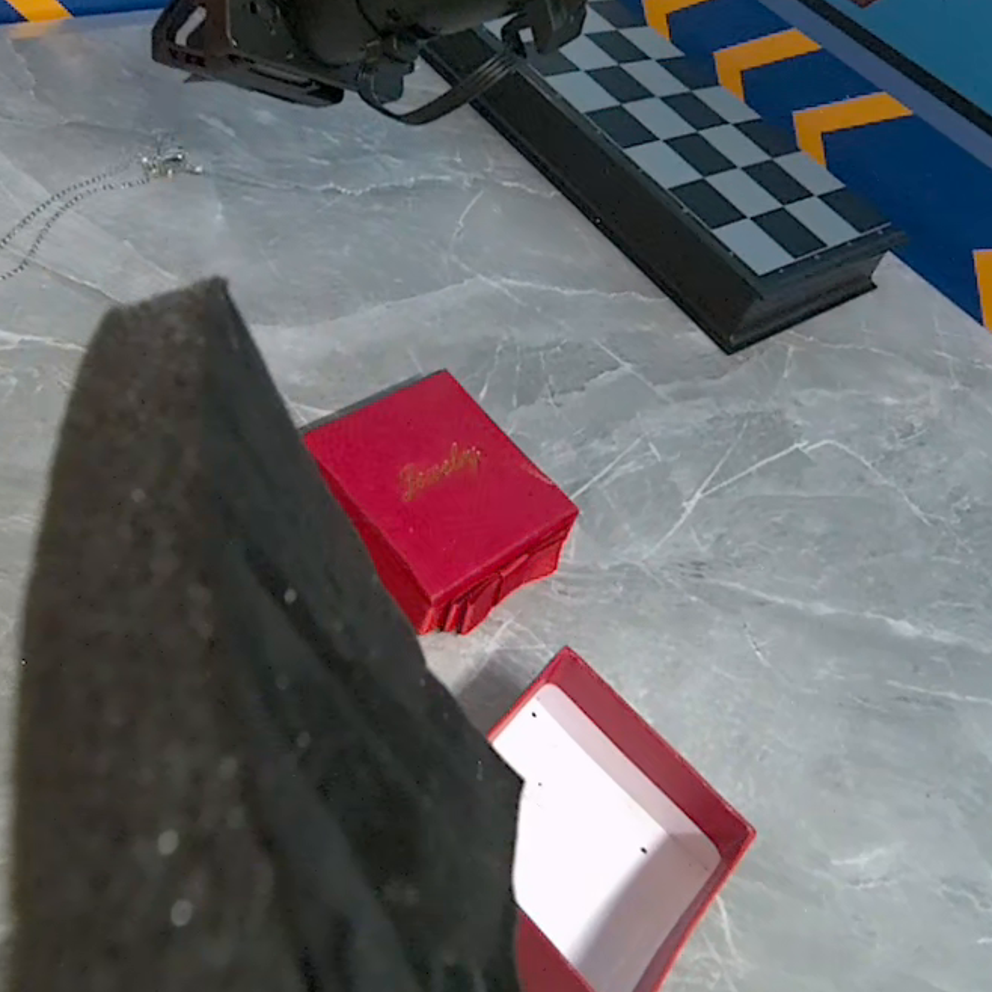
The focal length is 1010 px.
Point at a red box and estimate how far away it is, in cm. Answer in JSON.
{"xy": [459, 514], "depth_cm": 39.3}
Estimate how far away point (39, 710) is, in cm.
6.1
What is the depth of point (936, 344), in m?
0.613
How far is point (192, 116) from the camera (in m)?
0.552
